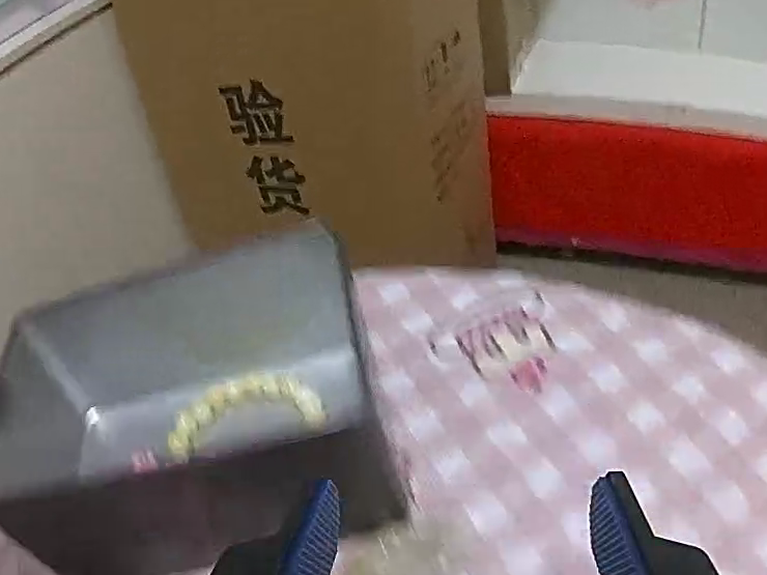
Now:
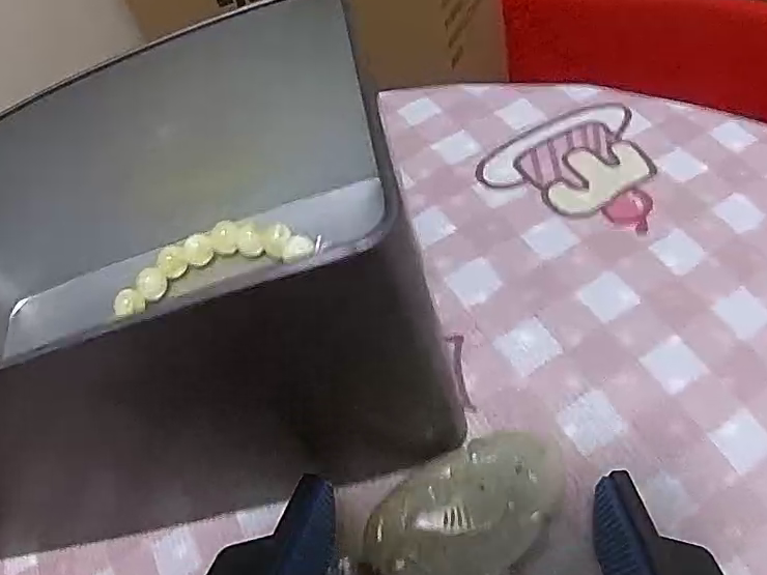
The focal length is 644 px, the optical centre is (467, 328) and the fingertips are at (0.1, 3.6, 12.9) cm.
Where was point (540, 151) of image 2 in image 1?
[474, 328]
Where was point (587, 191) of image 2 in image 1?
[502, 359]
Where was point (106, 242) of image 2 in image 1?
[161, 373]
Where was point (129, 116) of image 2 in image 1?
[188, 301]
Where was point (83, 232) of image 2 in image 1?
[148, 369]
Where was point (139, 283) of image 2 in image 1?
[191, 410]
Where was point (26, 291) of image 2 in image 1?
[97, 402]
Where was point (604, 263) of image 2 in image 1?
[509, 413]
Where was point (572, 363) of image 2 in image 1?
[481, 478]
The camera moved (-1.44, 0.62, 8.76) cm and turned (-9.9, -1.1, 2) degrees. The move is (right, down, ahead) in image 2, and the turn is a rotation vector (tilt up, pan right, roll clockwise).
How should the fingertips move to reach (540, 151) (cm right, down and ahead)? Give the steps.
Match in image 1: (474, 328)
Lens distortion: too large to triangulate
Estimated depth ≈ 18.9 cm
Right of the camera ≈ 2.2 cm
Down from the camera ≈ -5.4 cm
Offset = (right, down, depth) − fingertips = (2.2, -5.4, 18.9) − (0.1, 3.6, 12.9) = (2.1, -9.0, 6.0) cm
If I closed now, would that point be between the fingertips? no
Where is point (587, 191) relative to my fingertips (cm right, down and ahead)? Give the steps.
Match in image 1: (502, 359)
Lens distortion: small
Without the rotation = (502, 359) rotated by (9.9, 1.1, -2) degrees = (514, 246)
Shift in x = 514 − 587 = -73 px
Pixels from centre = 514 − 467 = 47 px
Depth = (focal length × move right − pixels from centre × move ahead) / shift = (644 × (-1.44) − 47 × 8.76) / (-73) = (-927.36 − 411.72) / (-73) = -1339.08 / (-73) = 18.3 cm
Right of the camera = (x − centre x) × depth / focal length = (587 − 467) × 18.3 / 644 = 3.4 cm
Down from the camera = (y − centre y) × depth / focal length = (191 − 328) × 18.3 / 644 = -3.9 cm
Offset = (right, down, depth) − fingertips = (3.4, -3.9, 18.3) − (0.1, 3.6, 12.9) = (3.3, -7.5, 5.4) cm
If I closed now, would that point be between the fingertips? no
